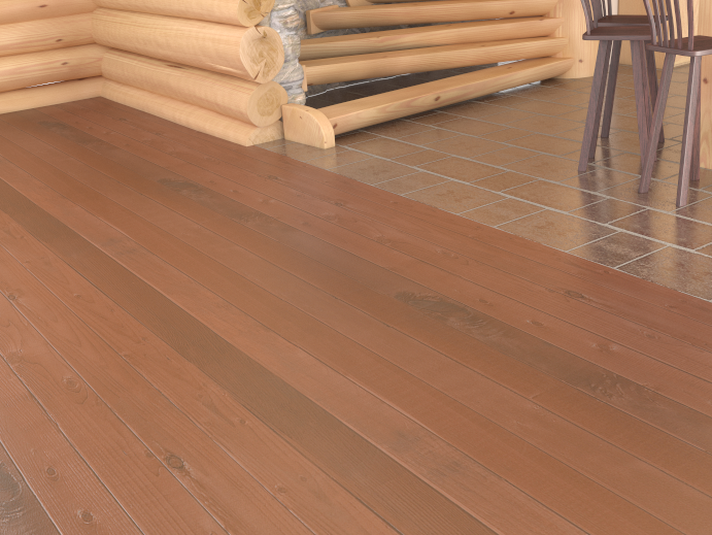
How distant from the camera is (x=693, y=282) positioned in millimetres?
4082

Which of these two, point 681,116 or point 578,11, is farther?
point 578,11

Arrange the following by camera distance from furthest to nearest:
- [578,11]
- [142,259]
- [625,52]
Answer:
[625,52] > [578,11] > [142,259]

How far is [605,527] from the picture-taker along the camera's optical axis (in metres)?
2.61

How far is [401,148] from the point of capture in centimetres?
656

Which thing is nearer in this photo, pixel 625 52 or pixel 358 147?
pixel 358 147

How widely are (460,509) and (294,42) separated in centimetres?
492

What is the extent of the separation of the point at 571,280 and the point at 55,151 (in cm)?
463

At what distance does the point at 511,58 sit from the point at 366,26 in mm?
1372

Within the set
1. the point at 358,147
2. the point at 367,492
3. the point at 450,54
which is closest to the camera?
the point at 367,492

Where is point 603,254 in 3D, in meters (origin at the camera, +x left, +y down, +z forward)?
(-1.21, -0.07, 4.47)

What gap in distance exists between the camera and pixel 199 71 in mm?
7611

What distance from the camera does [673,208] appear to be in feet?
16.4

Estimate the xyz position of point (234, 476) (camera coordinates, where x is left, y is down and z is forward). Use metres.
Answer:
(0.39, 0.67, 2.97)

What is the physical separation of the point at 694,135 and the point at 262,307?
282 cm

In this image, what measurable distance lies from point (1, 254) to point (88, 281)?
0.79 metres

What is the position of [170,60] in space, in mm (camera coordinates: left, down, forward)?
(1610, -1799, 7889)

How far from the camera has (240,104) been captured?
22.6ft

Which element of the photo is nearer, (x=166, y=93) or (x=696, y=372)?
(x=696, y=372)

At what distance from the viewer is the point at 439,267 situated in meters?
4.46

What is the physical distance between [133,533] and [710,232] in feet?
10.7

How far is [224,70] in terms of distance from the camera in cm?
702

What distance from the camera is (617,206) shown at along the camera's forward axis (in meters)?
5.09
